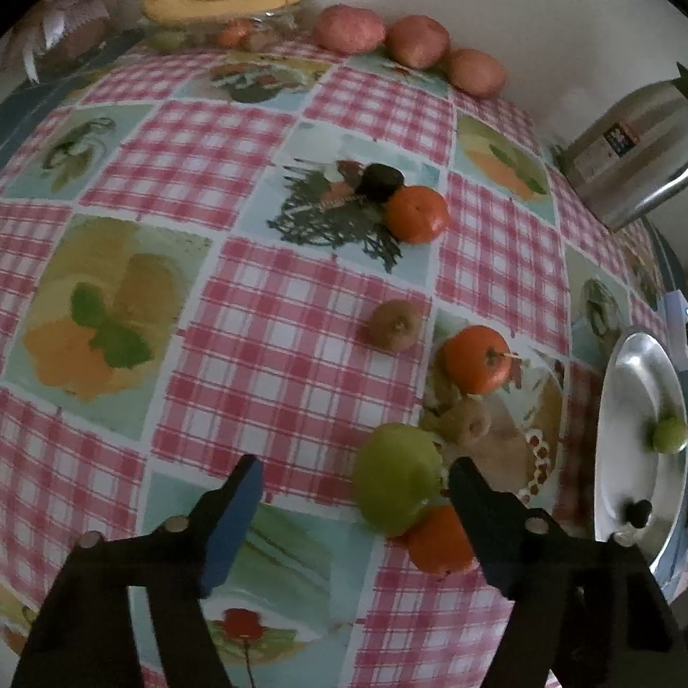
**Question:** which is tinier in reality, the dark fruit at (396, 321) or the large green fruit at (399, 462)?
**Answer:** dark fruit

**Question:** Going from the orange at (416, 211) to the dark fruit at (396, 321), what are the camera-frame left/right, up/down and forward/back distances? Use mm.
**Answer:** left by 15, down by 65 and back by 12

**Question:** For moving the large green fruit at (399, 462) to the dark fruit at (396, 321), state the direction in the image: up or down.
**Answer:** up

